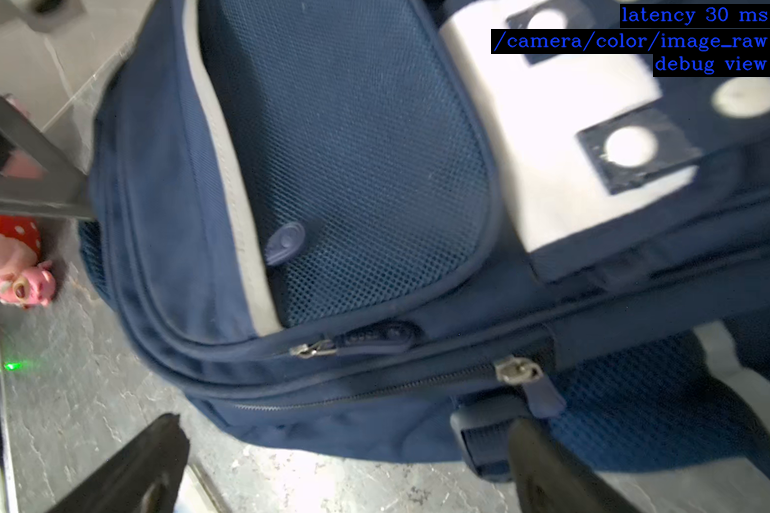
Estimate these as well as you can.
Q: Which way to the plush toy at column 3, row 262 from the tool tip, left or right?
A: left
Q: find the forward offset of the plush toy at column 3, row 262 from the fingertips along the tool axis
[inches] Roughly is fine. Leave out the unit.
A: 9
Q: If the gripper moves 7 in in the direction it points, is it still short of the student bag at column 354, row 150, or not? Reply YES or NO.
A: NO
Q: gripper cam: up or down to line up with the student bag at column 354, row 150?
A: up
